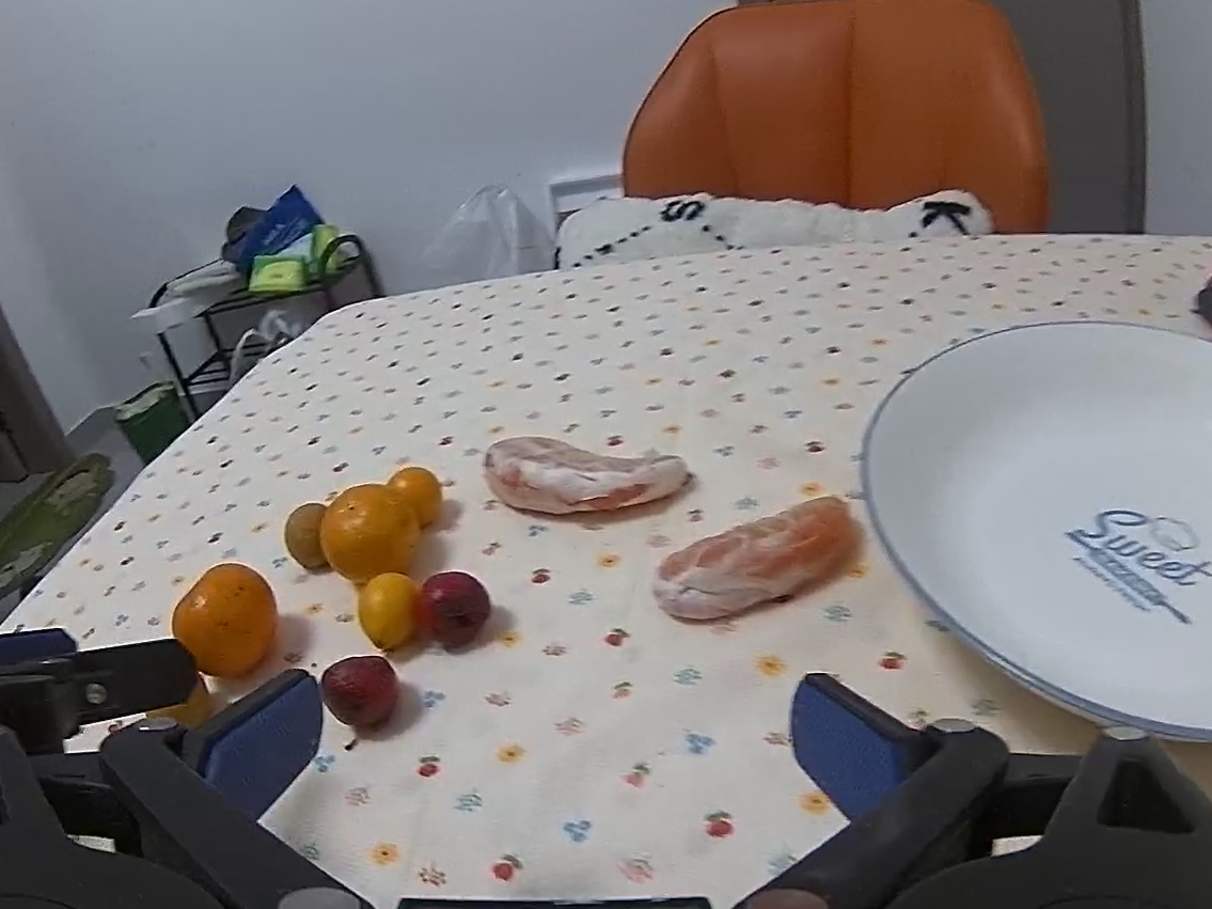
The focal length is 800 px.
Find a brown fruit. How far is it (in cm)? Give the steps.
Position in the image: (362, 687)
Edges: (359, 656), (359, 729)
Size in the image = 729 − 656 = 73 px
Actual size ≈ 2.3 cm
Depth = focal length × actual size / size in the image = 800 × 2.3 / 73 = 25.2 cm
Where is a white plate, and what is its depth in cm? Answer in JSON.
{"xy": [1139, 518], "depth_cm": 22.6}
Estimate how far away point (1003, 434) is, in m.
0.27
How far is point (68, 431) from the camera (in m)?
2.54
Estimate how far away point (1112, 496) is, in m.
0.24
